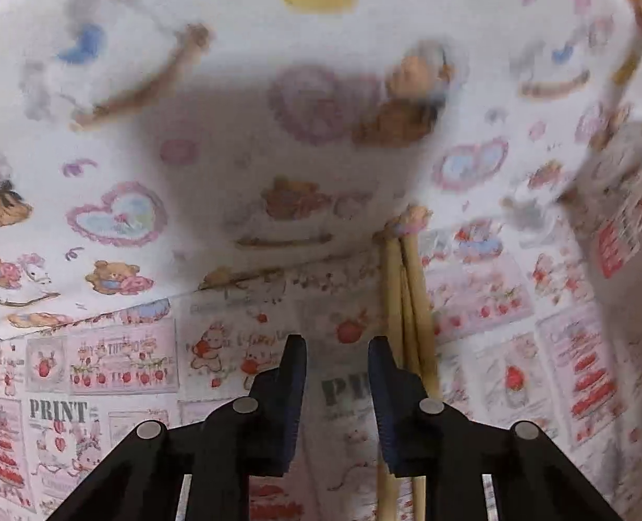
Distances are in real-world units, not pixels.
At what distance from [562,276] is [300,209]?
15.2cm

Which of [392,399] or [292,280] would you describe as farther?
[292,280]

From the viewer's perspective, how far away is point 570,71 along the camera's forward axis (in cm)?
7.3

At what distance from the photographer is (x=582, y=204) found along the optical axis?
16.9cm

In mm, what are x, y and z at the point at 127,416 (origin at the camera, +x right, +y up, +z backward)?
(-93, -74, -119)

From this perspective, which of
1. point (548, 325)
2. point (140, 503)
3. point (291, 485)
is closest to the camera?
point (140, 503)

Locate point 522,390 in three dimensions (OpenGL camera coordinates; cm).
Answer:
(9.4, -6.1, -12.0)

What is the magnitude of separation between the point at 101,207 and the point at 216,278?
6.9 cm

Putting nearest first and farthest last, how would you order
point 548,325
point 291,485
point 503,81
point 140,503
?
point 140,503, point 503,81, point 291,485, point 548,325

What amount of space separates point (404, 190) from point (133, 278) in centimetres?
12.0

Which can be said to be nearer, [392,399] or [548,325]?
[392,399]

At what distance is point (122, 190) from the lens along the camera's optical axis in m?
0.080

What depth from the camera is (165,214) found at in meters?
0.095

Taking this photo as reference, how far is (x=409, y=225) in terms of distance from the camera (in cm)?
14.7

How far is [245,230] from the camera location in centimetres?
11.6

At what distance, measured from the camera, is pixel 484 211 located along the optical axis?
15.5cm

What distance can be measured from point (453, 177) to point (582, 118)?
0.241ft

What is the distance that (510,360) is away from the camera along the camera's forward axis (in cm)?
12.7

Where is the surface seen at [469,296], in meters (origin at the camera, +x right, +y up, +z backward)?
(0.072, -0.018, -0.143)

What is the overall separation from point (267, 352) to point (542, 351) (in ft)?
0.439

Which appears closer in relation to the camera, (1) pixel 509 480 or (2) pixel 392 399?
(1) pixel 509 480

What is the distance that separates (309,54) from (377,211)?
77mm

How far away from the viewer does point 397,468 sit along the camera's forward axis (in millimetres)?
63
